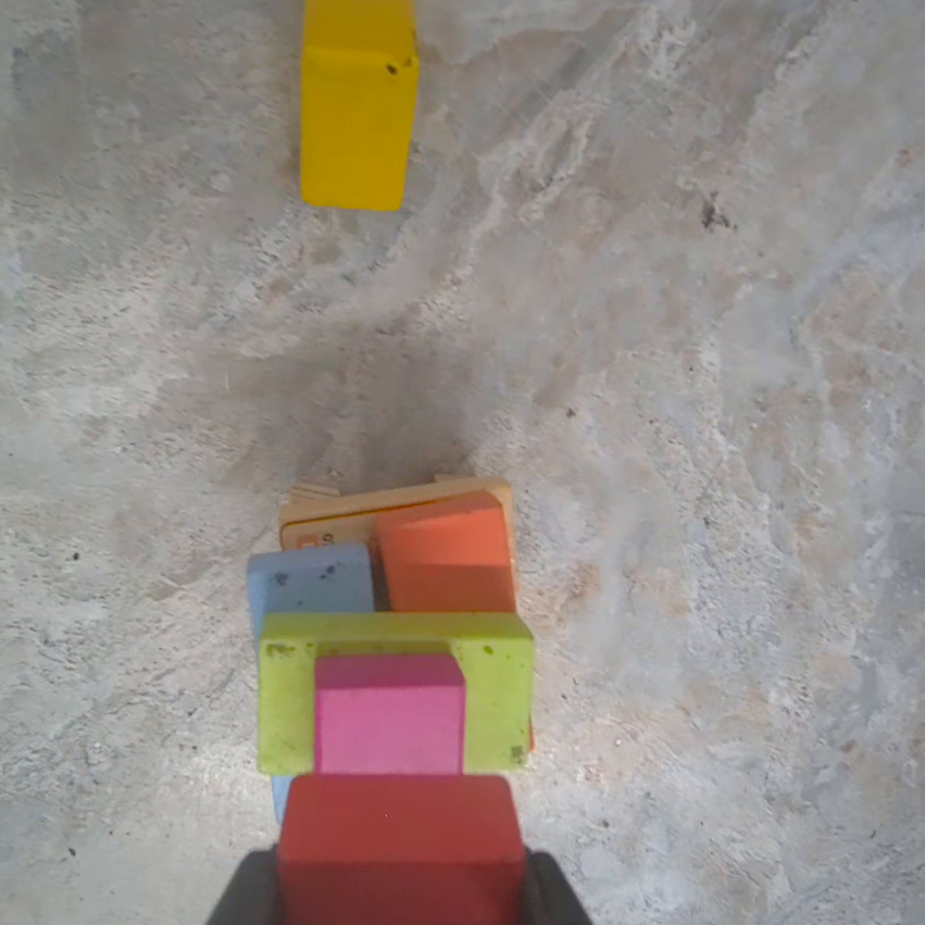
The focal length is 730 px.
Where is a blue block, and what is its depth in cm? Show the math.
Location: (309, 577)
Edge pixels: (249, 600), (372, 582)
Apparent span = √((372 − 249)² + (600 − 582)²) = 124 px
Physical span ≈ 2.8 cm
Depth = focal length × physical span / apparent span = 730 × 2.8 / 124 = 16.5 cm
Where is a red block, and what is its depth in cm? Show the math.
Location: (439, 541)
Edge pixels: (383, 568), (509, 550)
Apparent span = √((509 − 383)² + (568 − 550)²) = 127 px
Physical span ≈ 3.0 cm
Depth = focal length × physical span / apparent span = 730 × 3.0 / 127 = 17.2 cm
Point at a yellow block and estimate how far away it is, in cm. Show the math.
Location: (359, 70)
Edge pixels: (301, 87), (416, 95)
Apparent span = √((416 − 301)² + (95 − 87)²) = 115 px
Physical span ≈ 2.9 cm
Depth = focal length × physical span / apparent span = 730 × 2.9 / 115 = 18.4 cm
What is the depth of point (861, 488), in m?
0.245
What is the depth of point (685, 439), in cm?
23.6
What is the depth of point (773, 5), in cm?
21.8
